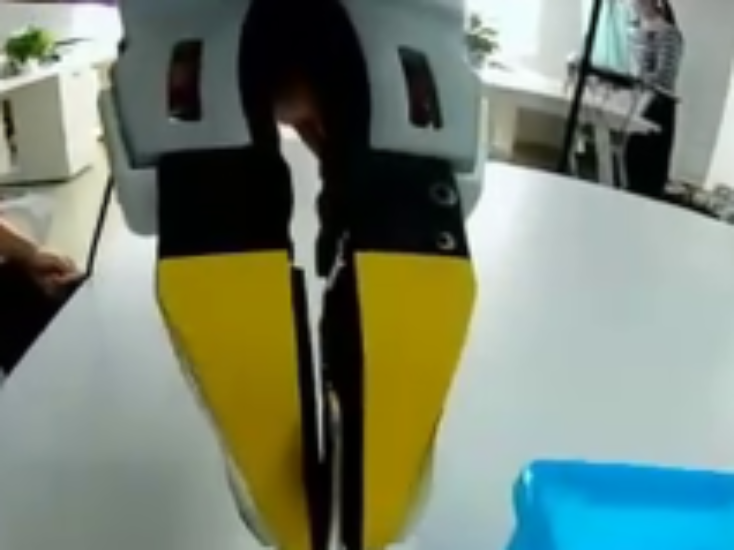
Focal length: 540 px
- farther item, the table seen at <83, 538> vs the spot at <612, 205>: The spot at <612, 205>.
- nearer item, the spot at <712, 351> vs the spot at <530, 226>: The spot at <712, 351>.
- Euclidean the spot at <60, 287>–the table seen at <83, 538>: 0.663 m.
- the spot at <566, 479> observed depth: 0.150 m.
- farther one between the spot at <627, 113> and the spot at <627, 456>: The spot at <627, 113>.
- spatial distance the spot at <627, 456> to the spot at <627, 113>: 2.065 m.
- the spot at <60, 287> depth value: 0.718 m.
